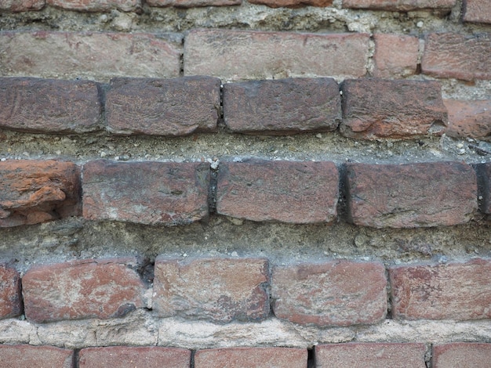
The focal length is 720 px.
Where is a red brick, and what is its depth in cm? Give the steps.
Location: (274, 55)
Edges: (184, 53), (366, 55)
Size in the image = sqrt((366 - 184)**2 + (55 - 53)**2) = 182 px
Actual size ~ 24.0 cm
Depth = focal length * actual size / size in the image = 720 * 24.0 / 182 = 94.9 cm
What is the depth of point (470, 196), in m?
0.902
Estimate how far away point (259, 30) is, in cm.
95.5
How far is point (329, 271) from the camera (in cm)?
90.6
